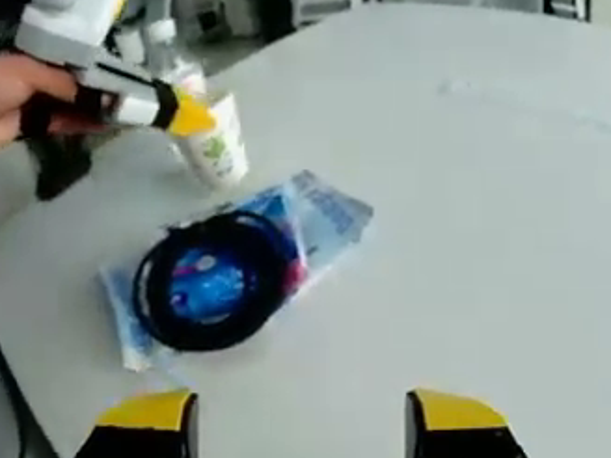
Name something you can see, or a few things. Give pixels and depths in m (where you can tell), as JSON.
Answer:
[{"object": "black cable coil", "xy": [218, 278]}, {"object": "cup", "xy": [215, 149], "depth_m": 0.350}, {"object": "bottle", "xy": [164, 62], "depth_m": 0.364}, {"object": "strip", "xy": [550, 110], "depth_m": 0.409}]

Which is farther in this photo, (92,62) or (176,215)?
(176,215)

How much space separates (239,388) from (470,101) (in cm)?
42.7

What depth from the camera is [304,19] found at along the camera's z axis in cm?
245.8

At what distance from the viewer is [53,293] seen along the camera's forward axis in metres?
0.331

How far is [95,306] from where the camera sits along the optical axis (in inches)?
12.11

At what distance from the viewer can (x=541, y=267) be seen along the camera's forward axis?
0.253m

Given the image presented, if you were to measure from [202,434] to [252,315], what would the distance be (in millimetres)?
85

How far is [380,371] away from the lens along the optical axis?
0.224 meters

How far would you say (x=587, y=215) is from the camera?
27.7cm

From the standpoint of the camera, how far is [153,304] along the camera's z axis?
0.856 feet

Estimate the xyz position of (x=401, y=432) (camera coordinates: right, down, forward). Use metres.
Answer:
(0.053, 0.112, 0.192)

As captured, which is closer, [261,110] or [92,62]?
[92,62]

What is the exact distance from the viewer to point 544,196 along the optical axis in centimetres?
30.5

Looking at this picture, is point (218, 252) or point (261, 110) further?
point (261, 110)

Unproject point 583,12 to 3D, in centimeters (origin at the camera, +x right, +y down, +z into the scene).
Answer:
(197.5, -149.0, 193.6)

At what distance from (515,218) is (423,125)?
17.8 centimetres

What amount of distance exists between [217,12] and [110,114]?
4362mm
